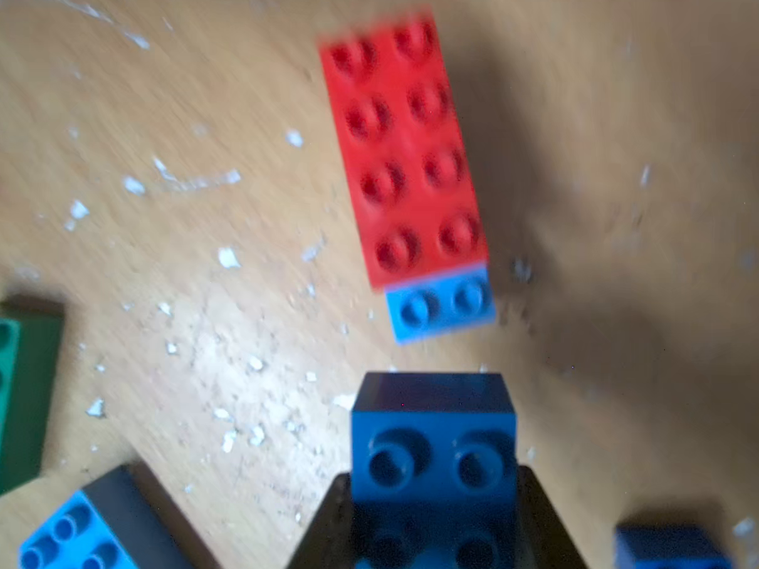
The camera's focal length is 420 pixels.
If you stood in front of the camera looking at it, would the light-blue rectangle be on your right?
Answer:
yes
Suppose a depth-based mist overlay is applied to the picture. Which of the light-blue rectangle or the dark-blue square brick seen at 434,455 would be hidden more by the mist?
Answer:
the light-blue rectangle
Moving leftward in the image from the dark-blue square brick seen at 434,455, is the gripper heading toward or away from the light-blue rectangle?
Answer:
toward
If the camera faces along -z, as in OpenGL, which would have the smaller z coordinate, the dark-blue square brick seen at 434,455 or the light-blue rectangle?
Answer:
the light-blue rectangle
